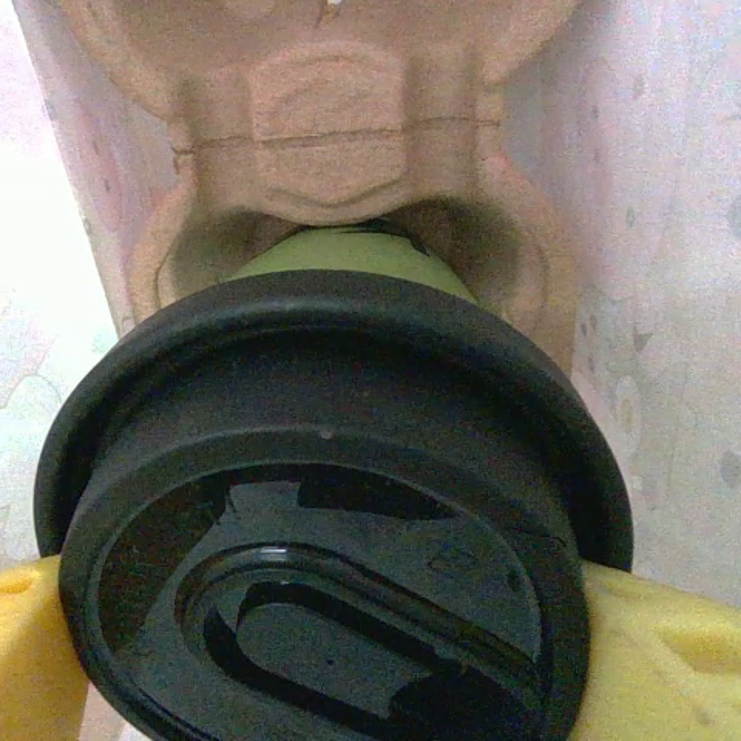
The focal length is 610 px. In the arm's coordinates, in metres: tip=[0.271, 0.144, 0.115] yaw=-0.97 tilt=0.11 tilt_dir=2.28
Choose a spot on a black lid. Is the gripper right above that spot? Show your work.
Black lid: at (331, 558)
Going straight down, the gripper lands at: (320, 587)
Gap right in the image: about 0.003 m
Gap up in the image: about 0.020 m
Image right, in the arm's axes = (cos(yaw), sin(yaw)) = (cos(-0.97), sin(-0.97)) = (0.565, -0.825)
Image up, in the arm's axes = (-sin(yaw), cos(yaw)) = (0.825, 0.565)
Move = gap right * image right + gap up * image up = 0.003 * (0.565, -0.825) + 0.020 * (0.825, 0.565) = (0.018, 0.009) m
Goal = tip + move = (0.271, 0.144) + (0.018, 0.009) = (0.289, 0.153) m
Distance to move = sqrt(0.018^2 + 0.009^2) = 0.02012 m
Lined up (within 0.02 m)? 0.02012 >= 0.02, so no
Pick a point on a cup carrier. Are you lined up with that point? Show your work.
Cup carrier: at (315, 108)
Going straight down, the gripper lands at: (320, 587)
Gap right in the image: about -0.008 m
Gap up in the image: about 0.064 m
Image right, in the arm's axes = (cos(yaw), sin(yaw)) = (cos(-0.97), sin(-0.97)) = (0.565, -0.825)
Image up, in the arm's axes = (-sin(yaw), cos(yaw)) = (0.825, 0.565)
Move = gap right * image right + gap up * image up = -0.008 * (0.565, -0.825) + 0.064 * (0.825, 0.565) = (0.048, 0.043) m
Goal = tip + move = (0.271, 0.144) + (0.048, 0.043) = (0.319, 0.187) m
Distance to move = sqrt(0.048^2 + 0.043^2) = 0.064 m
Lined up (within 0.02 m)? 0.064 >= 0.02, so no
